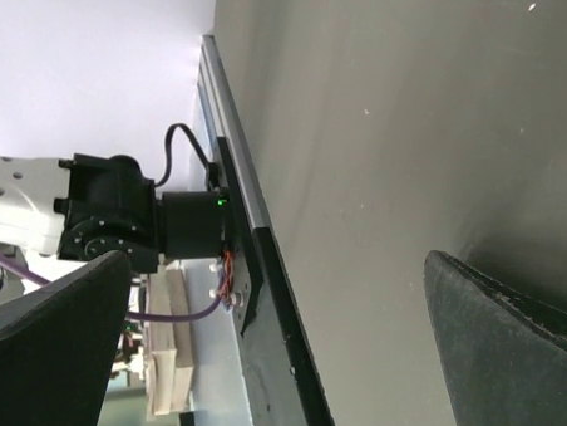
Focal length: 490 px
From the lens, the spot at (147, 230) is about 41.4 cm away.
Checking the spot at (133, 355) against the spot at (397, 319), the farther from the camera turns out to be the spot at (133, 355).
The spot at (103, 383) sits 12.8 cm from the camera.
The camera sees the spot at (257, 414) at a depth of 39.0 cm.
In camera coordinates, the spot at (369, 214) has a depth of 20.9 cm.
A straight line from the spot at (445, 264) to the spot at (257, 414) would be 30.2 cm long.
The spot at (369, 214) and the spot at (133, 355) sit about 345.2 cm from each other.
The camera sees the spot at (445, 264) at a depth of 13.2 cm.
